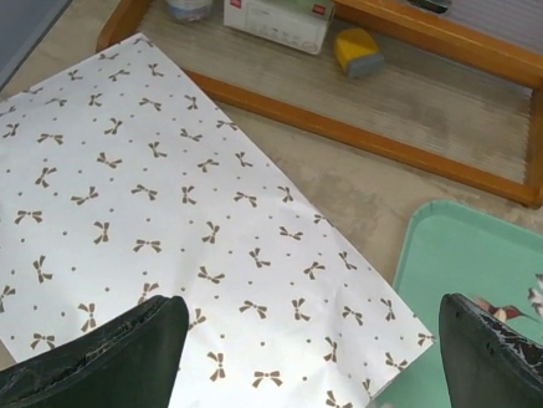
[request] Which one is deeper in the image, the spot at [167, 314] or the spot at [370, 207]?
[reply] spot at [370, 207]
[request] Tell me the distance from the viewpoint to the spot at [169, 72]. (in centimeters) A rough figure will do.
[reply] 48
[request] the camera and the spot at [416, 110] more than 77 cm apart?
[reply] no
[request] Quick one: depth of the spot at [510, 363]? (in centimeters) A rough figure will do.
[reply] 9
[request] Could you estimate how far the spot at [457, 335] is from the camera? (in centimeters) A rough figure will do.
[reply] 12
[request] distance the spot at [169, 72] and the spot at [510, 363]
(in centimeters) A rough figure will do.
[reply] 44
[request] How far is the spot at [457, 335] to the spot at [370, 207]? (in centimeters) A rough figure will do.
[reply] 43
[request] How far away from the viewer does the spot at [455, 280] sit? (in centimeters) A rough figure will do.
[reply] 52
